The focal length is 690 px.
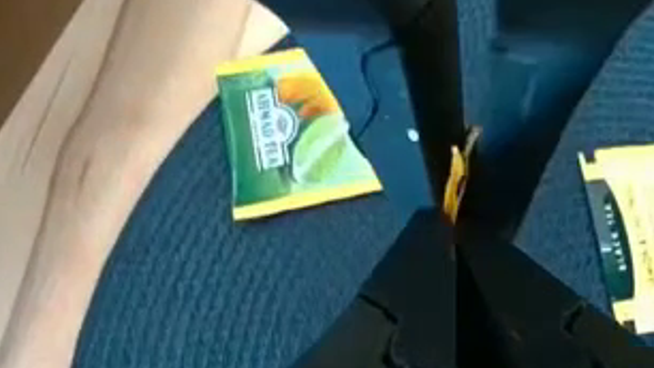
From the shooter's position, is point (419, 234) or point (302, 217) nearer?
point (419, 234)

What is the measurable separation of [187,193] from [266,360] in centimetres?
6.8

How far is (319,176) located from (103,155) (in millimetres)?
86

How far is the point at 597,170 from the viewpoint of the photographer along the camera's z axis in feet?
0.79

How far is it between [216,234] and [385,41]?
0.567 ft

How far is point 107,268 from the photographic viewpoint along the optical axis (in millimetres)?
259

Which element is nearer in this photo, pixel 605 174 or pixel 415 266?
pixel 415 266

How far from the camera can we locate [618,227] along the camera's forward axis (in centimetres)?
23.6

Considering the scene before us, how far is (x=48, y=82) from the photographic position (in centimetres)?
28.8

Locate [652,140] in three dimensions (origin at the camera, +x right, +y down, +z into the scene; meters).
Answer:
(0.120, -0.016, 0.245)

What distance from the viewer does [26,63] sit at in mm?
283

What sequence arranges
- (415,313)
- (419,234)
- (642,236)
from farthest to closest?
(642,236) → (419,234) → (415,313)

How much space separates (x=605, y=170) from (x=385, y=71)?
0.17 metres

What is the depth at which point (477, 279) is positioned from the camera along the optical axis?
83 mm

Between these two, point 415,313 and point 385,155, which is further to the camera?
point 385,155

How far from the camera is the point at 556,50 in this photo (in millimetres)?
86

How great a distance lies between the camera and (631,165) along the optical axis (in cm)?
24.2

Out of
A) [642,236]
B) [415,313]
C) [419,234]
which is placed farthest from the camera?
[642,236]

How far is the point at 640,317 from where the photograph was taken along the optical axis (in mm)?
227

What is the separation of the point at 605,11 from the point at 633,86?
19.5 cm

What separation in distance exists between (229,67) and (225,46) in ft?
0.05

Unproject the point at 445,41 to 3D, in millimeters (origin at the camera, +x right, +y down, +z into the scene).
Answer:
(20, -24, 114)

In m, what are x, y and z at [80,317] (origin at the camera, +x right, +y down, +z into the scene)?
(-0.086, 0.046, 0.256)
